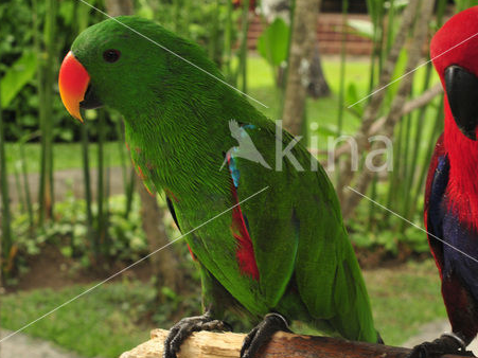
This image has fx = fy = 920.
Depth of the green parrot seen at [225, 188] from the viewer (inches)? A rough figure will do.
24
